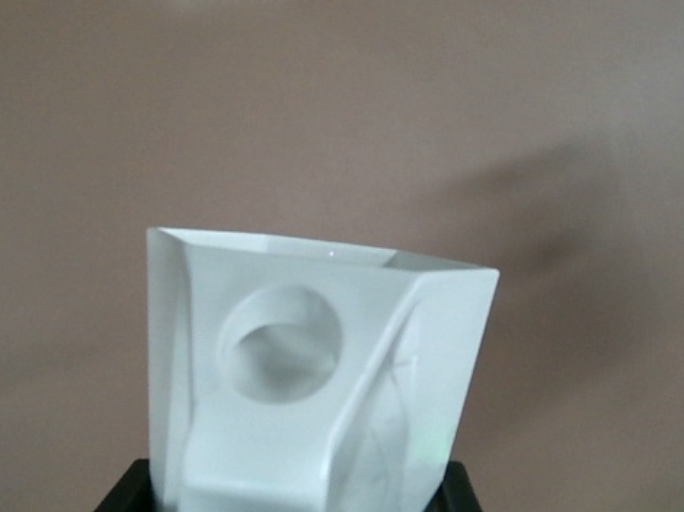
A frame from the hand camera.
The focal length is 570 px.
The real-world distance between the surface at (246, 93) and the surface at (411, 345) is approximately 18.9 inches.
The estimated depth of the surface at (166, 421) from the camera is 4.8 inches.
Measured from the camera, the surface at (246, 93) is 21.9 inches away.
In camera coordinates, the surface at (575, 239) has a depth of 27.8 inches.
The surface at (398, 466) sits 5.1 inches from the camera.
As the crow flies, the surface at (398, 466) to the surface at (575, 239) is 25.3 inches.
